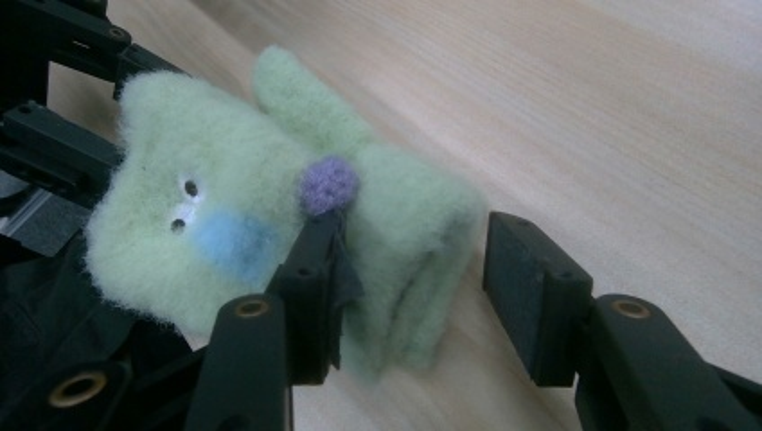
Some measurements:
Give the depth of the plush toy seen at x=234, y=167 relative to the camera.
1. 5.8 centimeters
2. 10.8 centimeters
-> 2.
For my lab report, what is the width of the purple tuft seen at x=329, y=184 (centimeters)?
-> 1.6 centimeters
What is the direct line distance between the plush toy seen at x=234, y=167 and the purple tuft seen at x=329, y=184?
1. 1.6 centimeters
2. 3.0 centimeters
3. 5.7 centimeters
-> 2.
